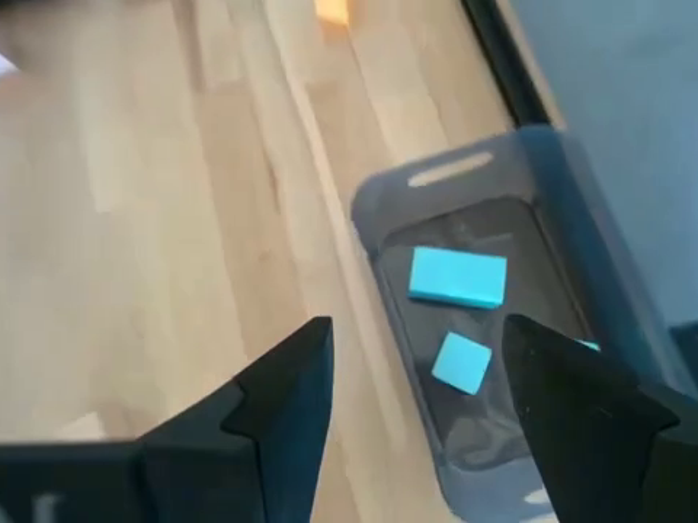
Distance of the block @ (x=458, y=278) from the lens? A rough figure will do. -> 12 inches
real length of the block @ (x=458, y=278)? A rough figure will do. -> 2 inches
Does the block @ (x=458, y=278) measure less than 3 inches from side to side? -> Yes
